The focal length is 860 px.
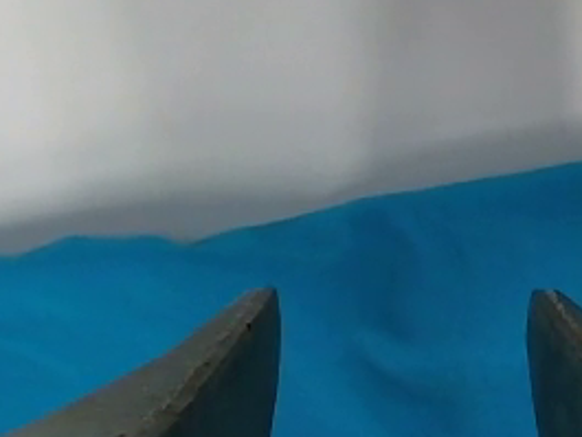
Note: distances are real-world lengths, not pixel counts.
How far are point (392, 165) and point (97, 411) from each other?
0.330 feet

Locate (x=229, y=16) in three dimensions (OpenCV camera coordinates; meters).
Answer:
(-0.014, -0.043, 0.177)

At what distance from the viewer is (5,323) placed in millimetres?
214

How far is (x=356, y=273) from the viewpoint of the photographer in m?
0.19

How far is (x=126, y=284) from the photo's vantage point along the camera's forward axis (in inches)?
7.93

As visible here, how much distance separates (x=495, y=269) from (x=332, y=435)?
0.06m

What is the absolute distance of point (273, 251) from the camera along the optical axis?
0.623ft

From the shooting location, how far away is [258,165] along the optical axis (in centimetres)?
18.6

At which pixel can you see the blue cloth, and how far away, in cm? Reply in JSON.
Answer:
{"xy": [396, 383], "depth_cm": 19.3}

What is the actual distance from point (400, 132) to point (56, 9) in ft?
0.26

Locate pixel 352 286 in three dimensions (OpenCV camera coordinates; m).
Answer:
(0.013, 0.015, 0.188)

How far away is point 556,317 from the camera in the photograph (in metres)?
0.13

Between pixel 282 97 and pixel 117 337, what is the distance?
72mm

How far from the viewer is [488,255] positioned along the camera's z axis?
180mm

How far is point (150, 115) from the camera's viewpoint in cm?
18.9
